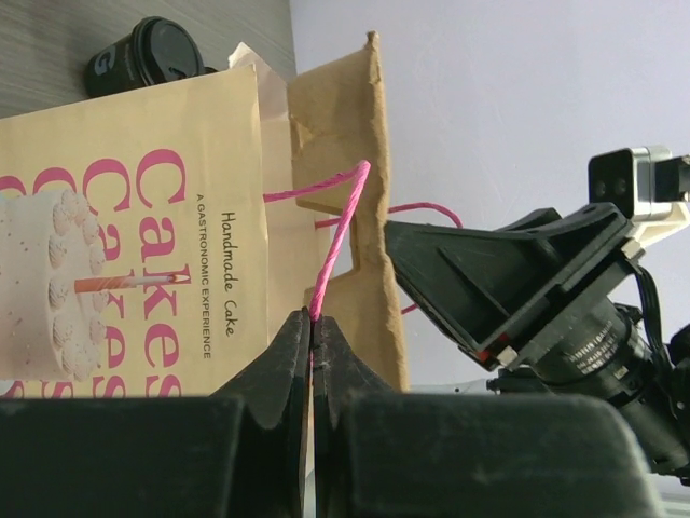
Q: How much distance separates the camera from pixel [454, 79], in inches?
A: Approx. 33.6 inches
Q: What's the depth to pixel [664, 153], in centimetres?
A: Approx. 26.1 centimetres
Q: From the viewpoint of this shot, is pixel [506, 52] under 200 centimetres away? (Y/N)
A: Y
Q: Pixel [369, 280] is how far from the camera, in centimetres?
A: Approx. 21.9 centimetres
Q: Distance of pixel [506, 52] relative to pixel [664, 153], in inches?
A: Approx. 25.4 inches
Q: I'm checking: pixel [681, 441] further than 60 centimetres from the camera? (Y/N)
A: N
